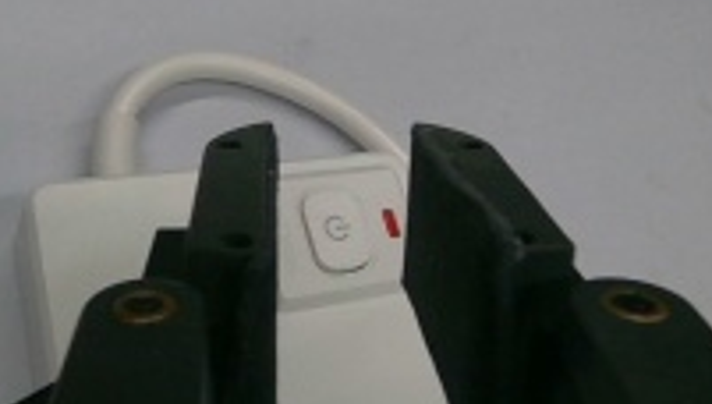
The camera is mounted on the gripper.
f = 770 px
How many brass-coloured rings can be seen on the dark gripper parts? Two rings
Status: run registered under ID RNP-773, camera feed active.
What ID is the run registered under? The run is registered under ID RNP-773.
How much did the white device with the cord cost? The photo doesn't show what it cost, so I can't tell.
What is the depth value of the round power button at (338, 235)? Somewhere near 6.4 in.
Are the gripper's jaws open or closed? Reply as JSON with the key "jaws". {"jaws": "open"}
